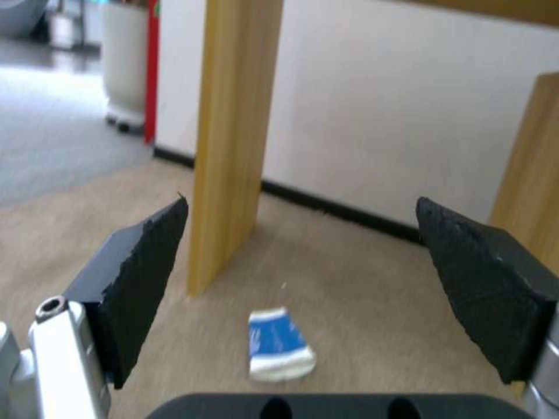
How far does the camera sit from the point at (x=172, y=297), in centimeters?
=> roughly 58.9 centimeters
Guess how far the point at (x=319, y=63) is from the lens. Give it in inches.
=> roughly 41.2 inches
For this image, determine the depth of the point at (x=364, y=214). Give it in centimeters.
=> roughly 110.1 centimeters
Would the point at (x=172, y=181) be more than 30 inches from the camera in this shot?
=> yes
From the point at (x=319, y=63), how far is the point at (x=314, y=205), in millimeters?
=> roughly 406 millimeters
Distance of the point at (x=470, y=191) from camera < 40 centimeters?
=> no
